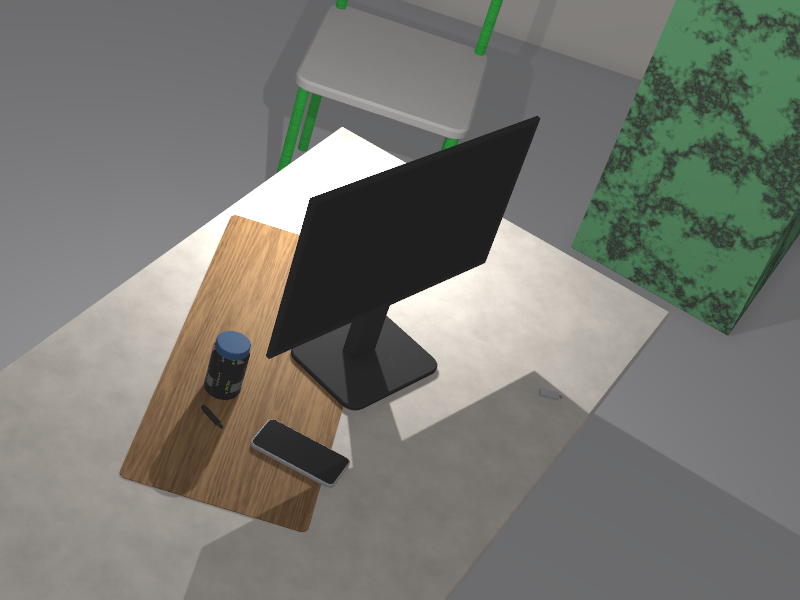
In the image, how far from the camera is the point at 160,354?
249.8cm

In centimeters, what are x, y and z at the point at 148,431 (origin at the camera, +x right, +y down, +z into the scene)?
(-38.7, 20.3, 236.1)

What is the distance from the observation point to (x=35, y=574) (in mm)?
2109

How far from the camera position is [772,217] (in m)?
3.895

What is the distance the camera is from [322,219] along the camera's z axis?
2220 millimetres

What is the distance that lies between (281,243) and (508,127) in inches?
21.48

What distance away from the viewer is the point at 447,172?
2.395 m

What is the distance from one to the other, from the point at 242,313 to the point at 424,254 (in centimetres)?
34.3

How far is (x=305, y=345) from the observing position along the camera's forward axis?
258.8 centimetres

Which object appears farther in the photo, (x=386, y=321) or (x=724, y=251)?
(x=724, y=251)

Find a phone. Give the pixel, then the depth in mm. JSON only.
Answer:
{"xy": [300, 453], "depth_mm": 2398}

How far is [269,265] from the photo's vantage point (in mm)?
2739

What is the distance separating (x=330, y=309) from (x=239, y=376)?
180 millimetres

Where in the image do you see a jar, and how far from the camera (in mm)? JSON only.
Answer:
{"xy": [227, 365], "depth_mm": 2398}

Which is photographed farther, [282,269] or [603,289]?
[603,289]

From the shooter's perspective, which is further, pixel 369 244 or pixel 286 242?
pixel 286 242

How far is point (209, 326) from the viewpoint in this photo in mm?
2577

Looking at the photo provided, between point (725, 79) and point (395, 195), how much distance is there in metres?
1.713

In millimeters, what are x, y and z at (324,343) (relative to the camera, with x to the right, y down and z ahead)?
(-128, 74, 2604)
